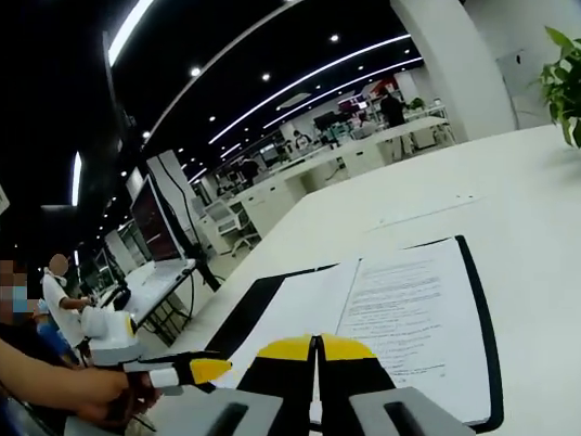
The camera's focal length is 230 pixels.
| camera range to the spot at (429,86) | 4.9 m. |
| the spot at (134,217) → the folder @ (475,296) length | 0.9 m. |
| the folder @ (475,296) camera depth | 0.2 m. |
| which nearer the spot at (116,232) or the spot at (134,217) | The spot at (134,217). |
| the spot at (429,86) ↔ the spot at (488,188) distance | 6.8 m. |
